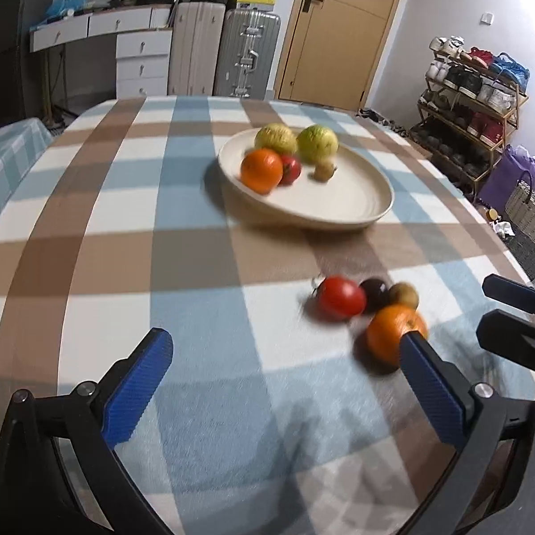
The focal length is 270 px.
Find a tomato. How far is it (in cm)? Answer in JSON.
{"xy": [340, 297], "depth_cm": 17.6}
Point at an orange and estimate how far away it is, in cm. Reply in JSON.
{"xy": [392, 321], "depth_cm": 16.0}
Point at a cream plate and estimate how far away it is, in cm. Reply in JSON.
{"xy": [357, 195], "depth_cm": 31.3}
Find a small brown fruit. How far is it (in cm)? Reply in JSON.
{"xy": [402, 293], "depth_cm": 18.9}
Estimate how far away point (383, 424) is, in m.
0.139
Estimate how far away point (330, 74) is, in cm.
206.4
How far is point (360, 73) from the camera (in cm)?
210.0
